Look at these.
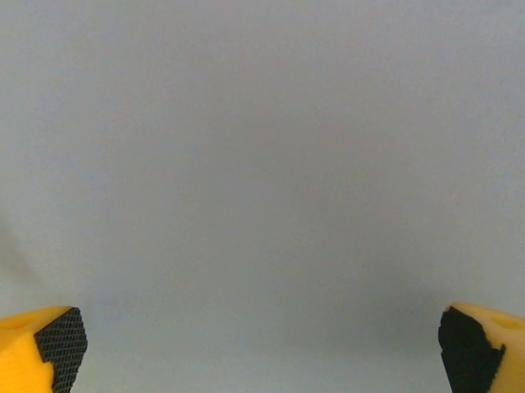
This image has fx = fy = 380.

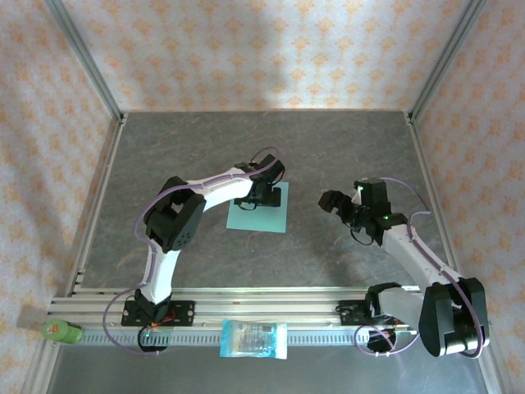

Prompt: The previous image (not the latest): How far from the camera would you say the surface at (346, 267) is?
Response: 10.1 cm.

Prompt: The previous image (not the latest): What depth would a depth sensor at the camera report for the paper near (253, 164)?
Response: 9.5 cm.

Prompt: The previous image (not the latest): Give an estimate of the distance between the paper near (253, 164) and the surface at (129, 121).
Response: 3.3 cm.

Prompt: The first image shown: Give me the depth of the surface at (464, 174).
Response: 9.8 cm.

